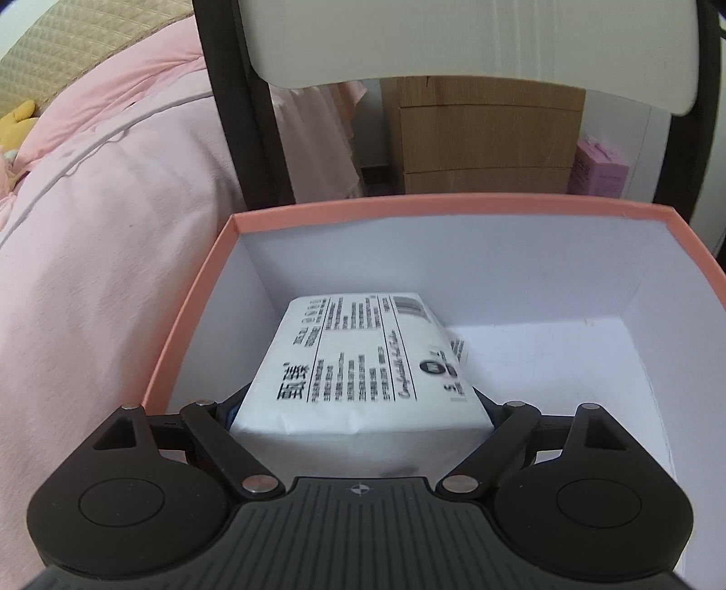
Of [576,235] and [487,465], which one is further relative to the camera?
[576,235]

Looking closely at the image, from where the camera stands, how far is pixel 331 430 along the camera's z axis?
0.10 m

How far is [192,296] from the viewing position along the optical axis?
149mm

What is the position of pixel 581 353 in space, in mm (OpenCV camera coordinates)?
(171, 38, 223)

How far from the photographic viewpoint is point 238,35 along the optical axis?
12.7cm

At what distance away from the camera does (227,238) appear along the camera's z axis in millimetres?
181

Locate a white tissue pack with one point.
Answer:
(359, 363)

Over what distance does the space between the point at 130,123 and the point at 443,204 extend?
24.4cm

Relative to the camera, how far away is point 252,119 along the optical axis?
161mm

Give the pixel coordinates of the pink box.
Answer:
(663, 213)

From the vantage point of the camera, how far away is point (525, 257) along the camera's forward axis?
0.20 metres

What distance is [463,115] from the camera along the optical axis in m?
0.55

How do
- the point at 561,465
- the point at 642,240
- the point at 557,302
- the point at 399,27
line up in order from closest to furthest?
the point at 561,465, the point at 399,27, the point at 642,240, the point at 557,302

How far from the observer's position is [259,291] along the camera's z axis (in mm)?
220

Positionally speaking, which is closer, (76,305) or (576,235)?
(76,305)

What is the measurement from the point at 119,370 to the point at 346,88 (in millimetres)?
749

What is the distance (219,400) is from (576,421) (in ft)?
0.53

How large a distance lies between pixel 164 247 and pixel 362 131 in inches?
29.52

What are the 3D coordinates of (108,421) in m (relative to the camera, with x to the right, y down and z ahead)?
(-0.075, 0.035, 0.076)
